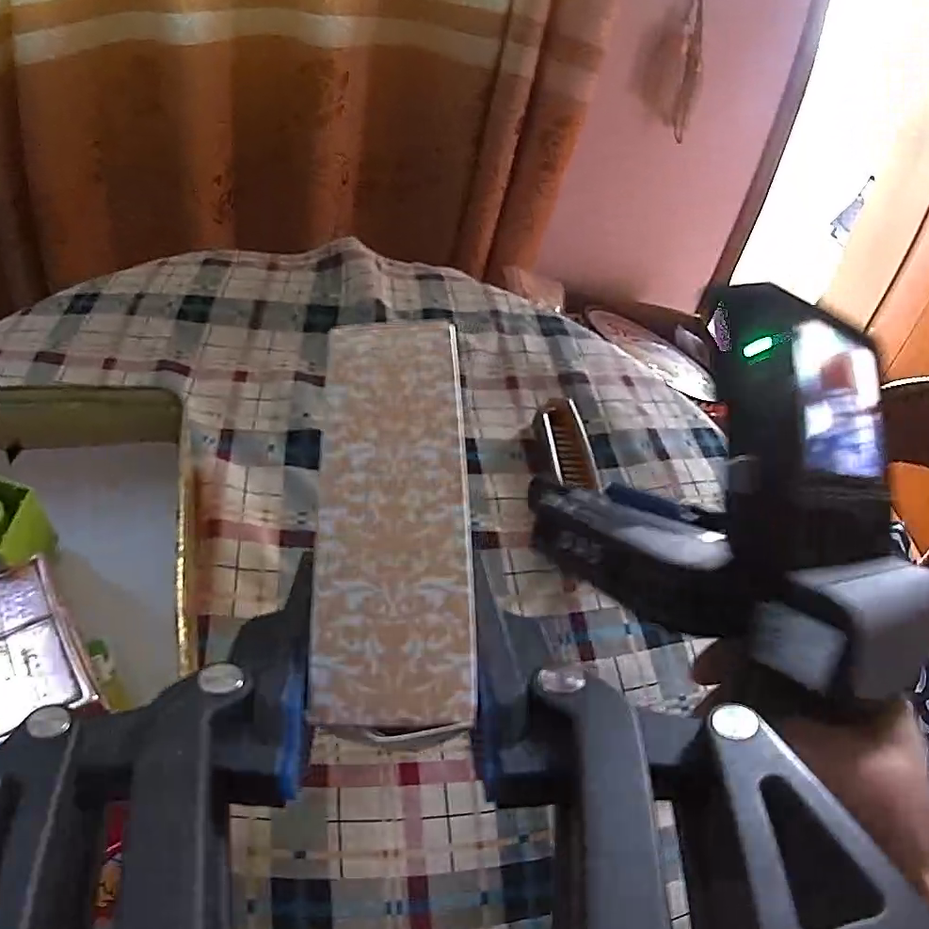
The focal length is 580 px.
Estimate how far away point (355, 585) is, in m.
0.086
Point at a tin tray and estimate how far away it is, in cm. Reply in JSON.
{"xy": [4, 404], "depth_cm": 22.6}
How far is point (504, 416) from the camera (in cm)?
32.0
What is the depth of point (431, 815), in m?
0.174
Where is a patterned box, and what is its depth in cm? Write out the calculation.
Position in the image: (394, 526)
Edge pixels: (318, 526), (469, 526)
Apparent span = 469 - 318 = 151 px
True span: about 2.4 cm
Distance = focal length * true span / apparent span = 580 * 2.4 / 151 = 9.2 cm
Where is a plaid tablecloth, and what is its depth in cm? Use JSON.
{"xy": [258, 366], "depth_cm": 32.5}
